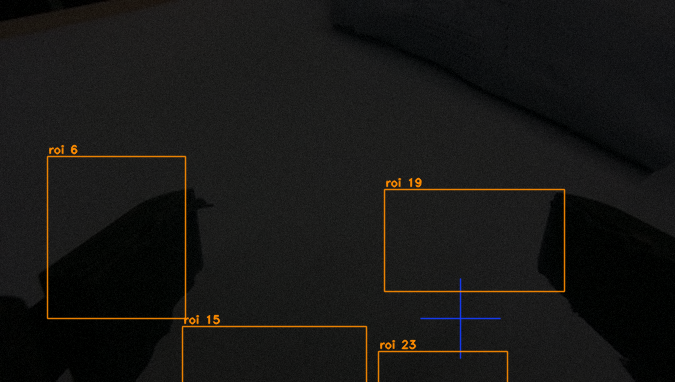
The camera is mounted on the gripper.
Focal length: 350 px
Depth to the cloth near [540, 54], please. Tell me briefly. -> It's about 23.1 cm away.
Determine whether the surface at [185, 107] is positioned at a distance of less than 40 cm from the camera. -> yes
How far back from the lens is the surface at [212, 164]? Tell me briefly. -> Maybe 19.3 cm.
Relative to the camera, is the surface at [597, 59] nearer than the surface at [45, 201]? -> no
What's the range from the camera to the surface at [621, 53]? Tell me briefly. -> 21.2 cm, roughly.
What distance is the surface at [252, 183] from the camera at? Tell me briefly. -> 18.5 cm from the camera.
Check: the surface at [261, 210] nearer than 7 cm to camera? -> no
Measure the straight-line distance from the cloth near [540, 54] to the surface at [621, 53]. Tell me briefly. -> I'd say 4.4 cm.
